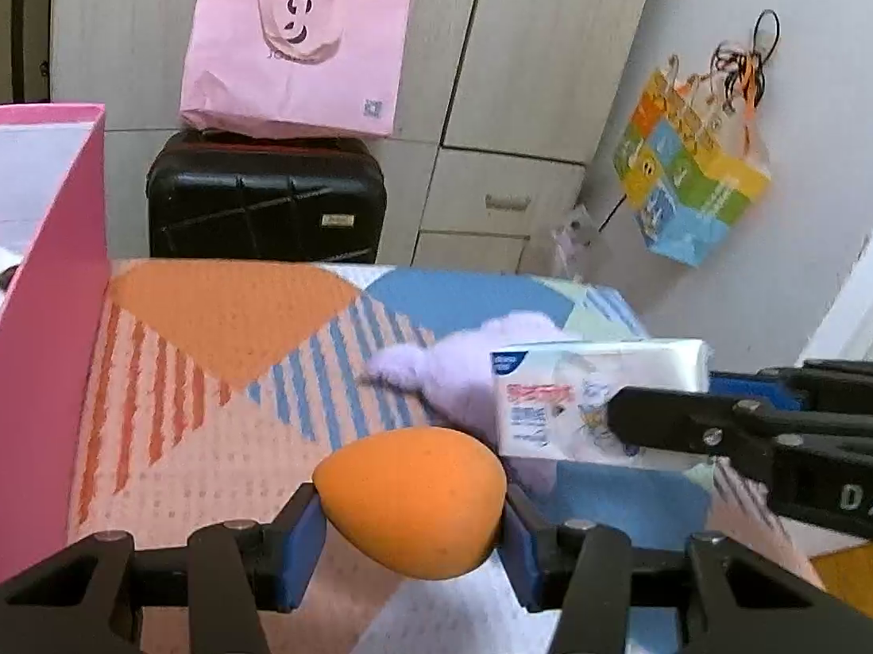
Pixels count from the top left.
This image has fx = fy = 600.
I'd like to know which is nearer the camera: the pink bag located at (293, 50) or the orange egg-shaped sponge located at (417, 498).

orange egg-shaped sponge

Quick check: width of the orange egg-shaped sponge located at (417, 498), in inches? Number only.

1.8

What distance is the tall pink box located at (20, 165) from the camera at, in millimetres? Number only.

266

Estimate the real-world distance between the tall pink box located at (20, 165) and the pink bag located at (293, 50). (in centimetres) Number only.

60.0

